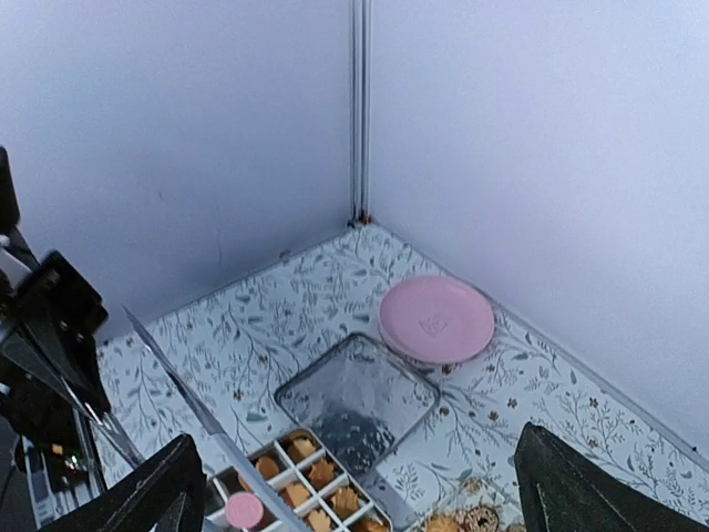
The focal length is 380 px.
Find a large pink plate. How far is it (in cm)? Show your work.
Position in the image: (437, 320)
Edges: (380, 319), (493, 319)
Size in the image = 493 - 380 = 113 px
Physical size ≈ 19.6 cm
Distance = focal length × physical size / size in the image = 380 × 19.6 / 113 = 65.9 cm
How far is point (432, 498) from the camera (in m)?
0.409
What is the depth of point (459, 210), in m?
0.678
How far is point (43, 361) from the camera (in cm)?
16.8
